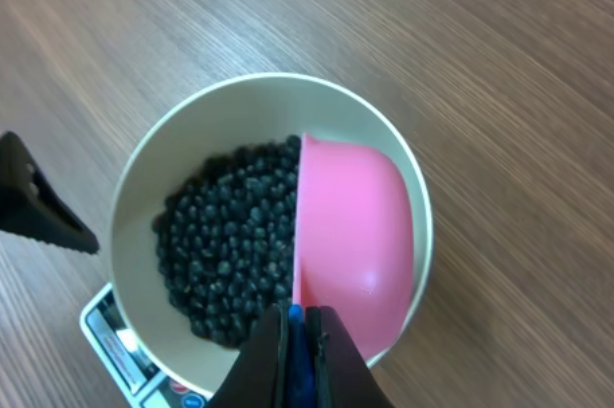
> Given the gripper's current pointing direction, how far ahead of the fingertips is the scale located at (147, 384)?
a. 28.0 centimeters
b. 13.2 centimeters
b.
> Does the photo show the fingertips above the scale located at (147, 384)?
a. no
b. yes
b.
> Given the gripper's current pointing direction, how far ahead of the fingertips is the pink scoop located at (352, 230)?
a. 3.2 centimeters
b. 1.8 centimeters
a.
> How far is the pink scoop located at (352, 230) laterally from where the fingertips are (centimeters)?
right 1.4 centimeters
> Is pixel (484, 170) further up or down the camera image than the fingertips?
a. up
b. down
a.
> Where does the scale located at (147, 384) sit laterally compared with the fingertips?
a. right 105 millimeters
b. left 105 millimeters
b.
